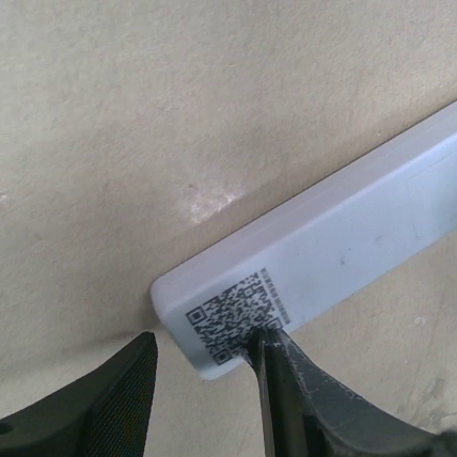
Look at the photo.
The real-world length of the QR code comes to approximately 27 mm.
